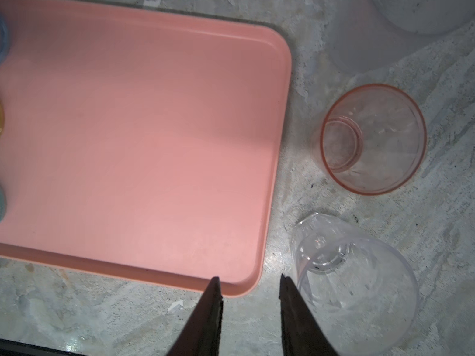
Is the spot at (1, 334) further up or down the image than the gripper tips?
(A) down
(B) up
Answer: A
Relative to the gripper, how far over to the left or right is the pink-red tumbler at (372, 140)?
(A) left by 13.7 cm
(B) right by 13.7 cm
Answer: B
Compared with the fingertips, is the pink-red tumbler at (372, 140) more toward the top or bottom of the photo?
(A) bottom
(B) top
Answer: B
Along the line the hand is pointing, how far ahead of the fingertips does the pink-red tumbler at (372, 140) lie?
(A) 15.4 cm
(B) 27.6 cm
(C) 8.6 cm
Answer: A
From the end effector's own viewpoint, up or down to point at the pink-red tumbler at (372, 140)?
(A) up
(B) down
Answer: A
